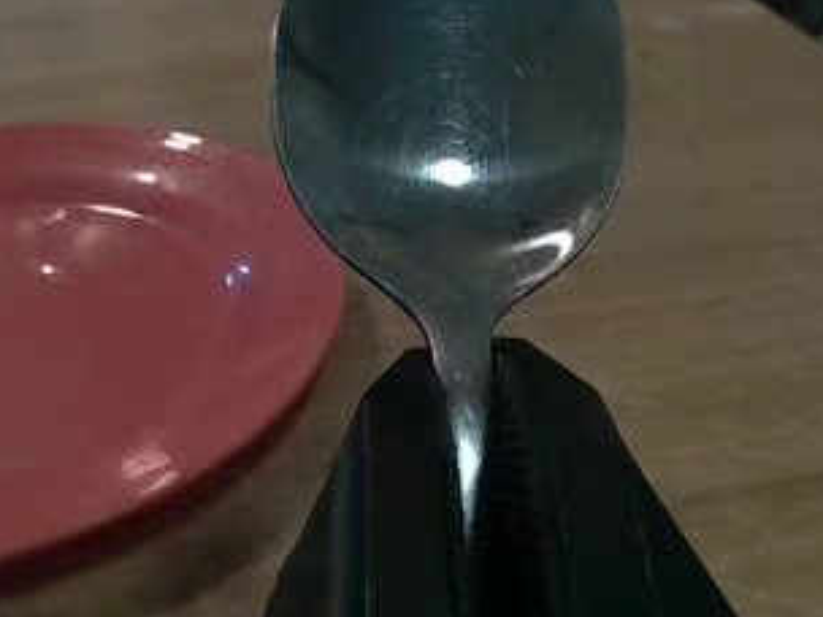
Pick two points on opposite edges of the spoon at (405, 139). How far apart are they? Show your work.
Real size ≈ 4.0 cm
Edge pixels: (274, 139), (624, 139)
Size in the image = 624 - 274 = 350 px
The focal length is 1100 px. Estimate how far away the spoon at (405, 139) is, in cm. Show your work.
Depth = focal length · real size / size in the image = 1100 · 4.0 / 350 = 12.6 cm
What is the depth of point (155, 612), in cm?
23.0
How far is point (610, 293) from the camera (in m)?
0.341
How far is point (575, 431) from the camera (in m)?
0.086
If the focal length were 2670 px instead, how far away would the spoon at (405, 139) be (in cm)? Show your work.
Depth = focal length · real size / size in the image = 2670 · 4.0 / 350 = 30.5 cm
